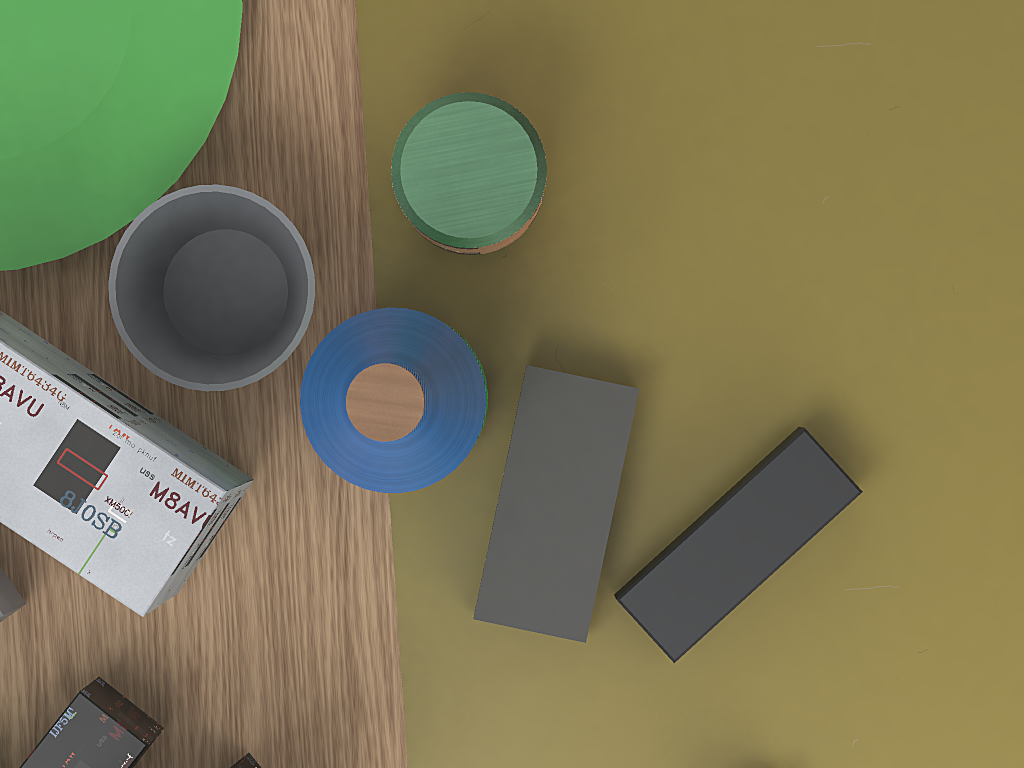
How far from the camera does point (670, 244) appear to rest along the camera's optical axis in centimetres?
203.6

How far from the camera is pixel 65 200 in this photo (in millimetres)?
2021

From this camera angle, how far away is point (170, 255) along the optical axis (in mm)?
2024

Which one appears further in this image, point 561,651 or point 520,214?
point 561,651

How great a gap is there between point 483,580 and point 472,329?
11.8cm

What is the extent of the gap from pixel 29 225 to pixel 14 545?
14.5cm

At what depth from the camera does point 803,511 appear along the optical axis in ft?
6.540

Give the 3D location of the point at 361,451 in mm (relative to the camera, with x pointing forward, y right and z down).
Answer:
(1816, -60, 27)

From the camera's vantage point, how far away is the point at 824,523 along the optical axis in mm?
1993

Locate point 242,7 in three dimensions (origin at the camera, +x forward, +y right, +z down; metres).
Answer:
(2.011, -0.120, -0.167)

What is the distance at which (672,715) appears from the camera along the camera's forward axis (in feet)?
6.682

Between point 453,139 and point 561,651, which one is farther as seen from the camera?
point 561,651

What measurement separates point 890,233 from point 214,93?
1.015 feet

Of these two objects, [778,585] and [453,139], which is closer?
[453,139]

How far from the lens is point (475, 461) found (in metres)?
2.036

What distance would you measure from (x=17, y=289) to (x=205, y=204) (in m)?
0.118

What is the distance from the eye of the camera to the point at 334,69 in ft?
6.677
